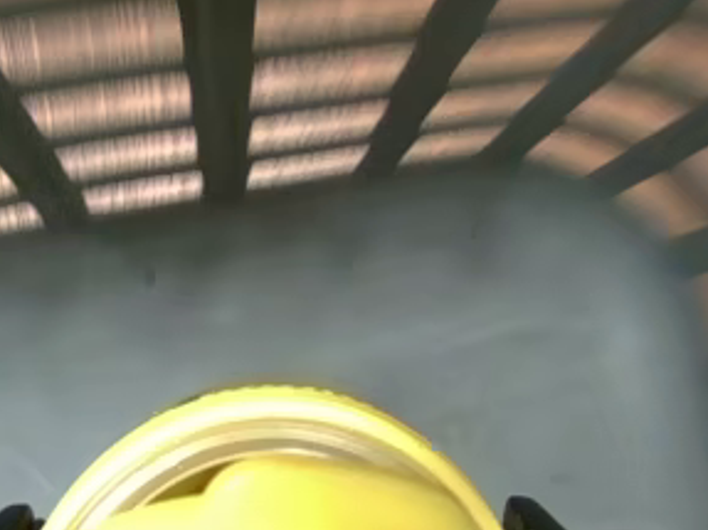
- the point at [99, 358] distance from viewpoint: 18.9 cm
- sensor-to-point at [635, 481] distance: 20.5 cm
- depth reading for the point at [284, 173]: 18.0 cm
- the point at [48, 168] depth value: 15.4 cm
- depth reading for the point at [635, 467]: 20.5 cm
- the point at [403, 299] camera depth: 20.2 cm
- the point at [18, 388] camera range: 18.6 cm
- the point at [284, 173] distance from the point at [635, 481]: 11.6 cm
